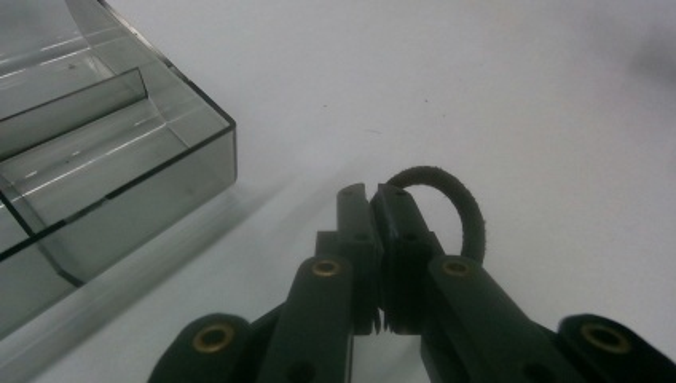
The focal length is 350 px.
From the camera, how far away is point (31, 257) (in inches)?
3.25

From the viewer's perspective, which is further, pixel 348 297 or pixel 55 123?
pixel 55 123

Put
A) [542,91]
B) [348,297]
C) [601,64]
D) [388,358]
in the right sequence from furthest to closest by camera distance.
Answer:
[601,64] → [542,91] → [388,358] → [348,297]

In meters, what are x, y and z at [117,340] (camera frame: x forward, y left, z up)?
(0.112, 0.071, -0.049)

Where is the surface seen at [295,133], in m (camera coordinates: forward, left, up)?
(0.171, 0.020, 0.028)

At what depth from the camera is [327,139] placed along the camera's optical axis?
17.3 centimetres

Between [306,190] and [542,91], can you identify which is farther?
[542,91]

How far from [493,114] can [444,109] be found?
0.034 metres

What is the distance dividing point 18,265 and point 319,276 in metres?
0.073

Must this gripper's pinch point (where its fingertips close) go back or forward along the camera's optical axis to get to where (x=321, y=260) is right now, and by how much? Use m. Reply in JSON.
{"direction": "back", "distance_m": 0.039}

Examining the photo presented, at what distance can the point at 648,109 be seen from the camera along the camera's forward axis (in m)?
0.251

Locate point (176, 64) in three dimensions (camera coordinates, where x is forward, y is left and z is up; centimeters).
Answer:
(17.8, 8.3, 6.5)

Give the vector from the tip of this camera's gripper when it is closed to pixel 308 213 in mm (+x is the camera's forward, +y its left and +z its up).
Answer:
(37, 23, -3)

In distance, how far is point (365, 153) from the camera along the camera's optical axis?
0.570 feet

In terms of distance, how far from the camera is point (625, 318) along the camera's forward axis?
157 millimetres

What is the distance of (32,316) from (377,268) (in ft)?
0.340

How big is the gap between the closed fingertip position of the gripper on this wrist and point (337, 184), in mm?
50

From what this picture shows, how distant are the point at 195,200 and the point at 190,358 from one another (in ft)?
0.262

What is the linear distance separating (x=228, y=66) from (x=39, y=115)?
0.289 feet

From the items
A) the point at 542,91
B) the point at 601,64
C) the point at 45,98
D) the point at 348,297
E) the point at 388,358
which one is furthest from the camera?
the point at 601,64

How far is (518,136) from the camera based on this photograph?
0.673 ft

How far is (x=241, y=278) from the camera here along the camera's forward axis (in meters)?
0.130

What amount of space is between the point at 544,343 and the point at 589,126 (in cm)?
23.0

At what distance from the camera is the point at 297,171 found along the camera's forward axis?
160 mm

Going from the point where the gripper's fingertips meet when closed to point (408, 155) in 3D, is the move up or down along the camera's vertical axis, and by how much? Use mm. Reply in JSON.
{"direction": "up", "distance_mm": 25}

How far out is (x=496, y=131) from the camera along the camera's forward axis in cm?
20.3

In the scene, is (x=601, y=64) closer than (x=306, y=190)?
No
